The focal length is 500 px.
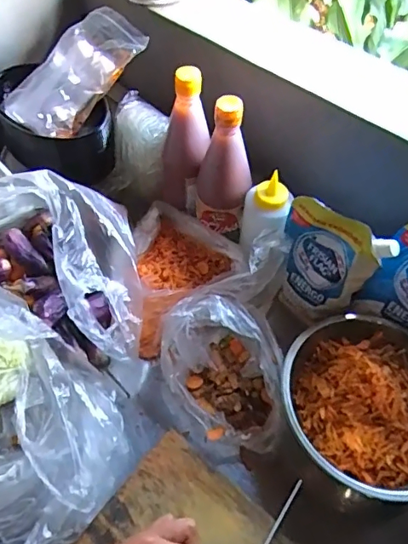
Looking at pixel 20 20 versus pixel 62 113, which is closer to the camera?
pixel 62 113

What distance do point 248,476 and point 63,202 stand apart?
1.177ft

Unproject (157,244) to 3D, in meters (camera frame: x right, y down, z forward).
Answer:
(-0.063, -0.037, 0.666)

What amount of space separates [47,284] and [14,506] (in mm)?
250

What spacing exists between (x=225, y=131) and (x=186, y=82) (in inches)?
3.00

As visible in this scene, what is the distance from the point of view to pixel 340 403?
1.806 feet

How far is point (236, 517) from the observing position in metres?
0.527

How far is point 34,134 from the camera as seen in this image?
665 millimetres

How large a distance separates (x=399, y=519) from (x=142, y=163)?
529 mm

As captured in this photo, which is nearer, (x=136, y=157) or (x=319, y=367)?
(x=319, y=367)

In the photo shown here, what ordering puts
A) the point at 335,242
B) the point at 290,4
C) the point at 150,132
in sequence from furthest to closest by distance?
1. the point at 290,4
2. the point at 150,132
3. the point at 335,242

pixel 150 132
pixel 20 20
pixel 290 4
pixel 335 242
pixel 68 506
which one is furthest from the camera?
pixel 290 4

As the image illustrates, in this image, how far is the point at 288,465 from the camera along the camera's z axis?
625 millimetres

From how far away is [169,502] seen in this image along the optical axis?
1.739ft

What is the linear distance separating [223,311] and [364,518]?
0.287 m

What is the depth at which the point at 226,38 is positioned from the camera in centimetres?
80.8

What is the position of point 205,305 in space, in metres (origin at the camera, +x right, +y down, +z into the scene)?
(0.001, 0.037, 0.580)

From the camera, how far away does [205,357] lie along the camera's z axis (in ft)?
1.993

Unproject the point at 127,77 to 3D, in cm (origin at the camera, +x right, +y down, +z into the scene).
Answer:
(-11.0, -27.9, 69.1)

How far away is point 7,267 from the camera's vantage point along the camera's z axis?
642 millimetres

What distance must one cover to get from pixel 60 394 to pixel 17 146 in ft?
1.236

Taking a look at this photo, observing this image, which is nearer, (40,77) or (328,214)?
(328,214)

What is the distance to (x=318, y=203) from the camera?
21.16 inches
